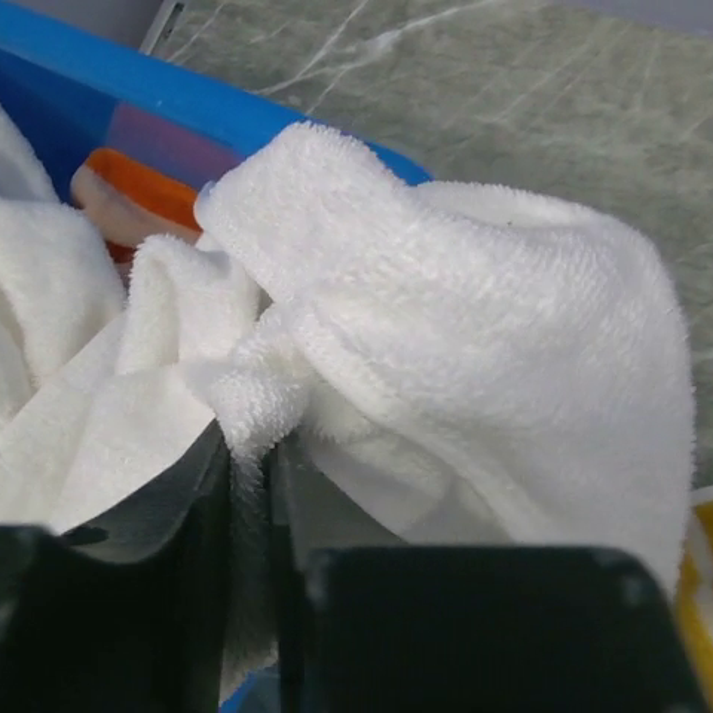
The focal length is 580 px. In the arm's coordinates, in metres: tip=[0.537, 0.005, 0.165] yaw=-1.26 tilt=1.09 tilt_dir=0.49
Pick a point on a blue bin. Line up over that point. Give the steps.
Blue bin: at (64, 82)
Where the gripper would land: (361, 447)
Offset right in the picture ≈ -0.096 m
Offset up in the picture ≈ 0.140 m
Picture right, in the arm's axes = (cos(yaw), sin(yaw)) = (cos(-1.26), sin(-1.26)) = (0.306, -0.952)
Picture up, in the arm's axes = (-sin(yaw), cos(yaw)) = (0.952, 0.306)
Move = offset right * picture right + offset up * picture up = -0.096 * (0.306, -0.952) + 0.140 * (0.952, 0.306) = (0.104, 0.134) m
Goal = tip + move = (0.537, 0.005) + (0.104, 0.134) = (0.641, 0.139) m
Length of the move = sqrt(0.104^2 + 0.134^2) = 0.170 m
Already lined up (within 0.02 m)? 0.170 >= 0.02, so no
